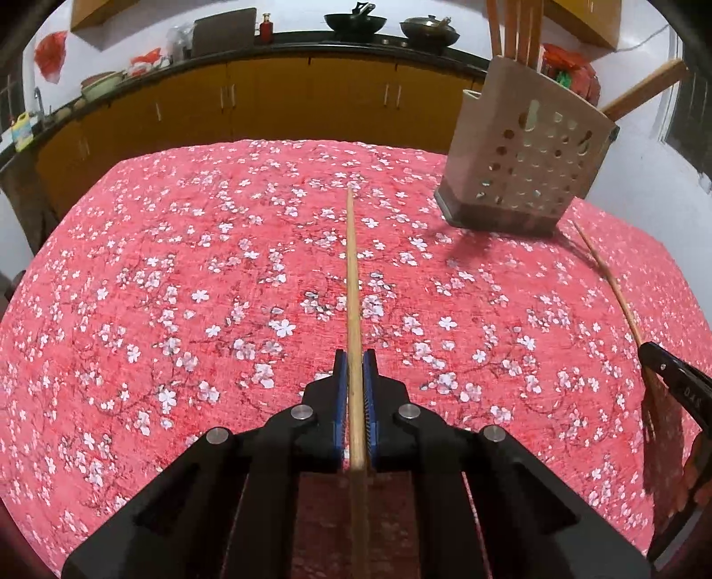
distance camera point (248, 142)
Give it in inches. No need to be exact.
12 in.
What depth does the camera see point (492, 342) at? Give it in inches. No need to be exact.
6 in.
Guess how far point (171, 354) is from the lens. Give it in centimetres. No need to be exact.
12 cm.
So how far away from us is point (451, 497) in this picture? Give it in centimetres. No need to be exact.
4 cm.
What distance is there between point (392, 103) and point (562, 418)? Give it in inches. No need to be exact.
52 in.
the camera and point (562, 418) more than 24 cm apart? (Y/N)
N.
